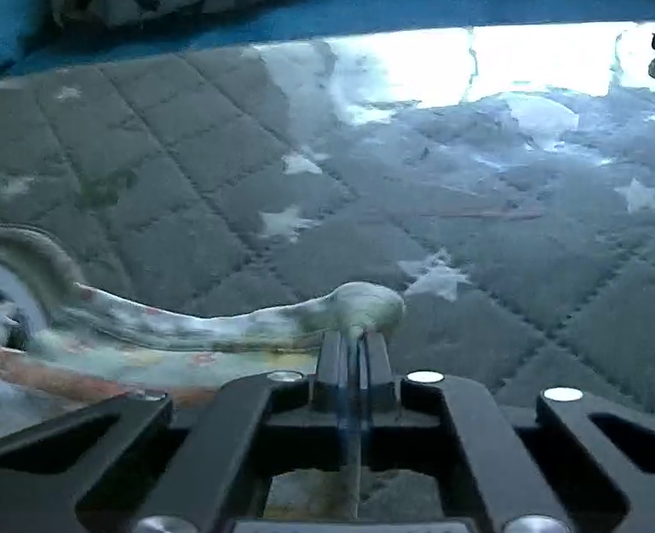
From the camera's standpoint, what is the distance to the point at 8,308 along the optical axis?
274mm

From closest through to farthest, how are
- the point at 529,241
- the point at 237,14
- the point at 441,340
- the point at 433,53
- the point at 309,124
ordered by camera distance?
the point at 441,340
the point at 529,241
the point at 309,124
the point at 433,53
the point at 237,14

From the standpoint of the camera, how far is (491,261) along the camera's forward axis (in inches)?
9.66

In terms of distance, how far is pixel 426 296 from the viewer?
23.8 centimetres

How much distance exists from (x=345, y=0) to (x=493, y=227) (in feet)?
3.976

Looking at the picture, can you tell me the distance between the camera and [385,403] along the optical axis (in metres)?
0.106

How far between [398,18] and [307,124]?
3.234 feet

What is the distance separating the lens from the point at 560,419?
0.078 meters

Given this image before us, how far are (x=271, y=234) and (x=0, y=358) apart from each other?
134mm

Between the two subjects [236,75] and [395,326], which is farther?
[236,75]

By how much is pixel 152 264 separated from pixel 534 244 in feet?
0.541

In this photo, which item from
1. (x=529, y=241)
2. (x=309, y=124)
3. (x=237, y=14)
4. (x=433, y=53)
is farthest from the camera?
(x=237, y=14)

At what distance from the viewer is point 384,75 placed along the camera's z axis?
1.204 feet

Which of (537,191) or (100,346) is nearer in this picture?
(100,346)

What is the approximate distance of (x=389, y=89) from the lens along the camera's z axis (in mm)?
355

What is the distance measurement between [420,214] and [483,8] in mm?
1095

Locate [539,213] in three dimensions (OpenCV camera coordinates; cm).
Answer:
(9.0, -2.1, 26.0)

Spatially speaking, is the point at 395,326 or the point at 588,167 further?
the point at 588,167

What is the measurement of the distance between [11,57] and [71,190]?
1.272 meters

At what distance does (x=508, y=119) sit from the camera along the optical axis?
0.313 metres

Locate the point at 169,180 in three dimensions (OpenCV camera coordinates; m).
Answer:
(-0.083, -0.044, 0.325)

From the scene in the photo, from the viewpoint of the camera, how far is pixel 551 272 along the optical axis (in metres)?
0.235

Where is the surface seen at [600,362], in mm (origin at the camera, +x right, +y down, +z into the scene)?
(93, 35, 202)
